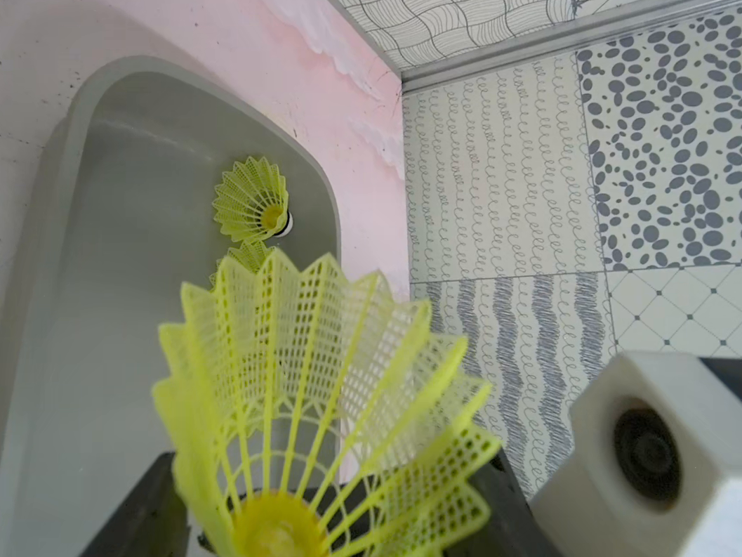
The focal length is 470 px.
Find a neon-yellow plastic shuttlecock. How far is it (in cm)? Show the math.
Position in the image: (250, 203)
Edges: (247, 159), (254, 239)
Size in the image = √((254 − 247)² + (239 − 159)²) = 80 px
Real size ≈ 6.1 cm
Distance from the camera = focal length × real size ÷ size in the image = 470 × 6.1 ÷ 80 = 35.8 cm
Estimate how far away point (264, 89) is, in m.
0.457
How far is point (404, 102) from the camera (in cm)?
87.4
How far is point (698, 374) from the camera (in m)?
0.103
